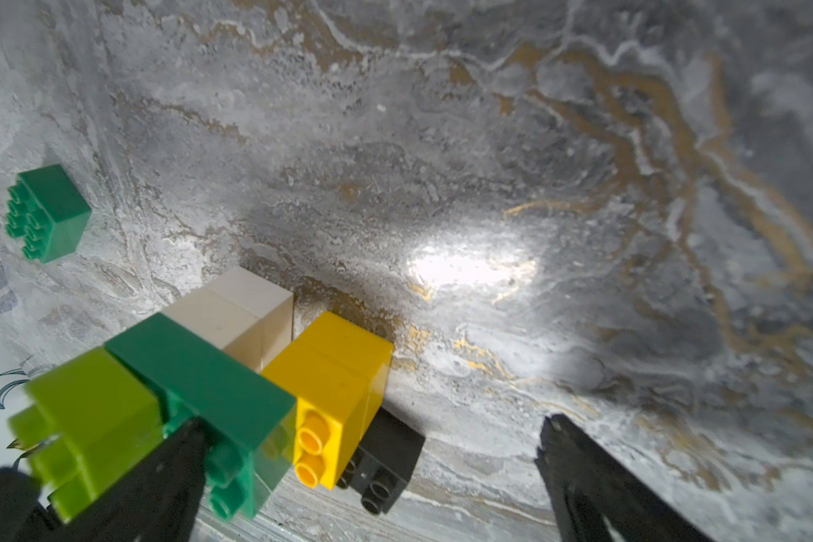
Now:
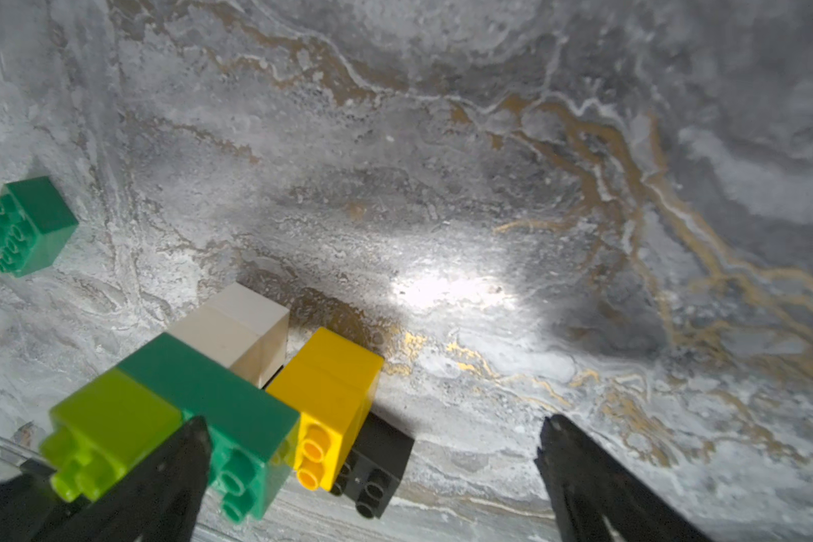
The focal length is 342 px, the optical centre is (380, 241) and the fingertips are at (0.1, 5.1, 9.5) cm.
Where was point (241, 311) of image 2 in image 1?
[239, 294]
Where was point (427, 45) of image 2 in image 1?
out of view
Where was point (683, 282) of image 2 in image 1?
[748, 277]
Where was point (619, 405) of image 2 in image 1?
[657, 418]
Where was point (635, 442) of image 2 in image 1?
[676, 460]
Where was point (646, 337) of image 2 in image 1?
[694, 342]
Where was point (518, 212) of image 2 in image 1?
[534, 191]
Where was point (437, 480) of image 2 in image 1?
[448, 479]
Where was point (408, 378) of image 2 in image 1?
[414, 373]
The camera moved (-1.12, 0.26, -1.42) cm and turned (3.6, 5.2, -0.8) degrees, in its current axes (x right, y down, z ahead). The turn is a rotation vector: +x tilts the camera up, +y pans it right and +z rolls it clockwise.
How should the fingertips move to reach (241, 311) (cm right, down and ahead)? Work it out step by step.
Match in image 1: (239, 294)
Lens distortion: small
Corrected for the turn = (239, 294) rotated by (-3.6, -5.2, 0.8) degrees = (198, 317)
Parallax in x = 198 - 241 = -43 px
Pixels from centre = 198 - 380 = -182 px
Depth = (focal length · move right - pixels from centre · move ahead) / parallax = (342 · (-1.12) - (-182) · (-1.42)) / (-43) = (-383.04 - 258.44) / (-43) = -641.48 / (-43) = 14.9 cm
Right of the camera ≈ -6.1 cm
Down from the camera ≈ 2.9 cm
From the fingertips = (right, down, depth) - fingertips = (-6.1, 2.9, 14.9) - (0.1, 5.1, 9.5) = (-6.2, -2.2, 5.4) cm
Between the fingers? no
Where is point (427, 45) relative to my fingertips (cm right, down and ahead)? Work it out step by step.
Match in image 1: out of view, so can't triangulate
Estimated depth ≈ 9.9 cm
Right of the camera ≈ 1.3 cm
Down from the camera ≈ -5.3 cm
From the fingertips = (right, down, depth) - fingertips = (1.3, -5.3, 9.9) - (0.1, 5.1, 9.5) = (1.2, -10.4, 0.4) cm
Between the fingers? no
